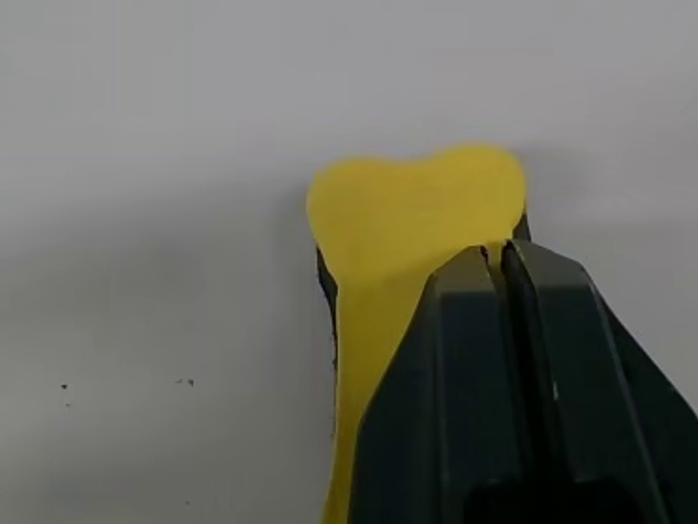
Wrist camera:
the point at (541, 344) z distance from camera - 6.8 cm
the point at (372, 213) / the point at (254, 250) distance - 2.5 cm
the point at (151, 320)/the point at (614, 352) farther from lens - the point at (151, 320)
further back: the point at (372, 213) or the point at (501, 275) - the point at (372, 213)
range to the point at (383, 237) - 10.8 cm
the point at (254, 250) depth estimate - 12.6 cm
